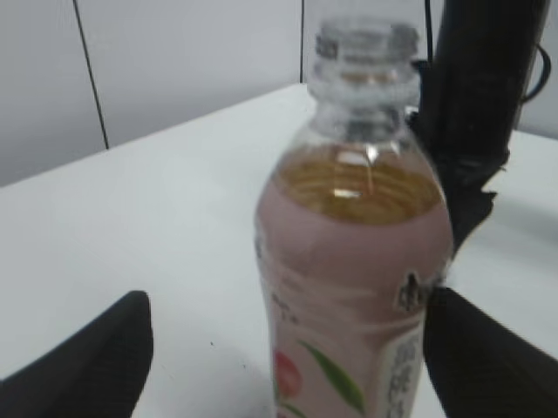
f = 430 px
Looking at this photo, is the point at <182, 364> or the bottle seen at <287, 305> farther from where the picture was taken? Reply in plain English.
The point at <182, 364>.

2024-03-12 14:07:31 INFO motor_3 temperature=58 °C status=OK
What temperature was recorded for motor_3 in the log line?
58 °C

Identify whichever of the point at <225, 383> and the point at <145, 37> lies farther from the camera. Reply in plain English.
It would be the point at <145, 37>.

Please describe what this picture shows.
The picture shows a slightly blurry bottle with a pinkish body and a leaf design on a white surface, with a black object and cable behind it and dark gripper fingers at the lower edges.

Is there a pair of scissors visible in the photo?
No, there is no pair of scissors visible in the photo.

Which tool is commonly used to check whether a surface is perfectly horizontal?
A spirit level

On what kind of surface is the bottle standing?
The bottle is standing on a plain white surface.

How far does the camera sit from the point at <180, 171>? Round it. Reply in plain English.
The camera is 0.50 m from the point at <180, 171>.

